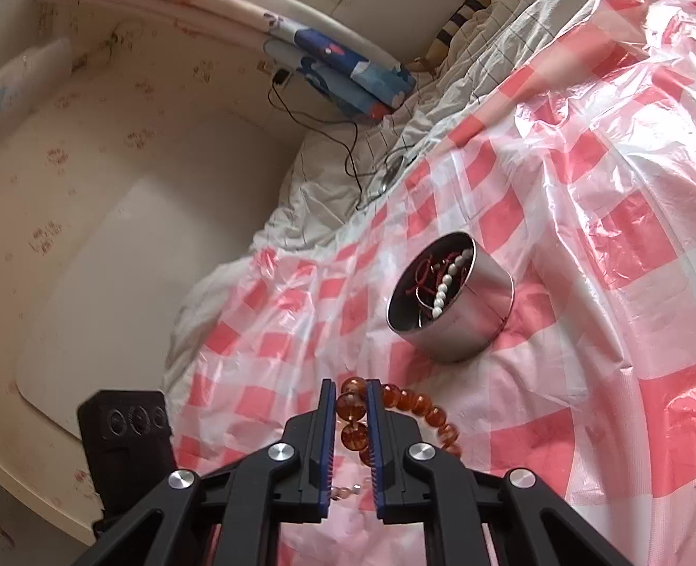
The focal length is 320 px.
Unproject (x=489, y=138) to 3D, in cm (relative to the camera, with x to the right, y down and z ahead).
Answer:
(17.4, -18.3, 34.7)

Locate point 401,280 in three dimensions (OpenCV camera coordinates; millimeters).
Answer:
(49, -2, 293)

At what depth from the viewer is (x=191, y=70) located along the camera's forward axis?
3.543 feet

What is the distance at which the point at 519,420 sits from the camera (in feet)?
0.494

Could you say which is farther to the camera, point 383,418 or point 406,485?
point 383,418

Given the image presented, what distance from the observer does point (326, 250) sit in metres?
0.777

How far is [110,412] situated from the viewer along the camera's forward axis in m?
0.158

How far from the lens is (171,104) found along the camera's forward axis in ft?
3.616

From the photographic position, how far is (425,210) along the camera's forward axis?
1.393 ft

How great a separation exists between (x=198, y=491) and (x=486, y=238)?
0.299m

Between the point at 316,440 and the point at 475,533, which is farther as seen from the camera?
the point at 316,440

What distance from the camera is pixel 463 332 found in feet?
0.698

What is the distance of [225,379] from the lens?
49.0cm

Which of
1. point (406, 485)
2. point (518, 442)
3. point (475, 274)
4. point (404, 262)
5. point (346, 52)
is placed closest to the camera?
point (406, 485)

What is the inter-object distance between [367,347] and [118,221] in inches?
37.31

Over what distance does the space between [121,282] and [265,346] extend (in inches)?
23.48

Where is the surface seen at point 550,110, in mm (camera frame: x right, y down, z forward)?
(223, -199, 272)

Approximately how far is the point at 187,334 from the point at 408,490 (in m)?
0.639

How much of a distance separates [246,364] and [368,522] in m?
0.371

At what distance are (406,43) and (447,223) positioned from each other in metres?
0.824

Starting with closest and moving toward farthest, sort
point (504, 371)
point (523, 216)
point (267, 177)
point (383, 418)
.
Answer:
point (383, 418) → point (504, 371) → point (523, 216) → point (267, 177)

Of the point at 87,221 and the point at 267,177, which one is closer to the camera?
the point at 87,221

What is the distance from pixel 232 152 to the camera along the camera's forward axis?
3.777 ft
